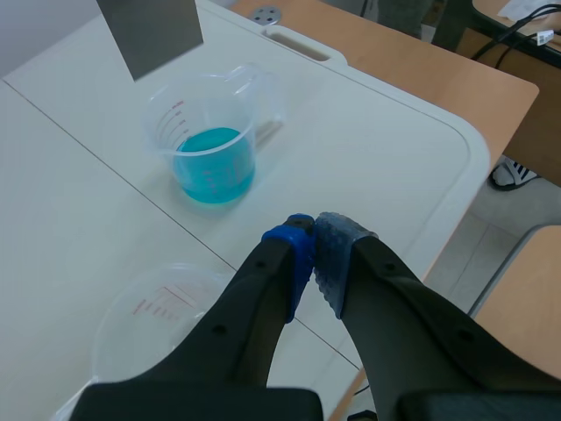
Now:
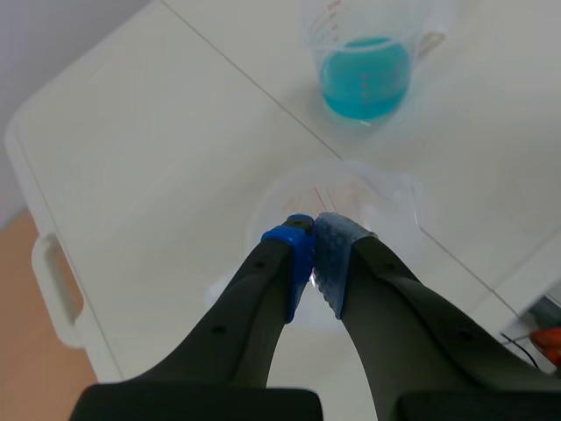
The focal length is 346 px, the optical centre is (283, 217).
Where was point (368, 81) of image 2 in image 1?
[215, 173]
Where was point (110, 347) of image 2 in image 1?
out of view
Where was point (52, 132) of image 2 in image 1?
out of view
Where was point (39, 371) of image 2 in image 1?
out of view
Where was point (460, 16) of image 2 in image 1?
[294, 105]
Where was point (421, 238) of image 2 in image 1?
hidden
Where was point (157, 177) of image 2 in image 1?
[3, 284]
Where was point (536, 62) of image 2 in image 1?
[353, 145]
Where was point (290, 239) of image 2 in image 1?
on the gripper
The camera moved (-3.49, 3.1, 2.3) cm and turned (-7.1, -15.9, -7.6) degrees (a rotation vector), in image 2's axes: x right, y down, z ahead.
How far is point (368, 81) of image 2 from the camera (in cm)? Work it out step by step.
Same point in image 1: (215, 173)
Lens distortion: small
With the camera's turn undone = (215, 173) rotated by (7.1, 15.9, 7.6) degrees = (321, 127)
Parallax in x = 321 − 368 = -47 px
Pixels from centre = 321 − 283 = 38 px
Depth = (focal length × move right − pixels from centre × move ahead) / parallax = (346 × (-3.49) − 38 × 2.3) / (-47) = (-1207.54 − 87.4) / (-47) = -1294.94 / (-47) = 27.6 cm
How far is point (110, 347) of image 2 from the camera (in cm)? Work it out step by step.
Same point in image 1: out of view, so can't triangulate
Depth by eye ≈ 29.2 cm
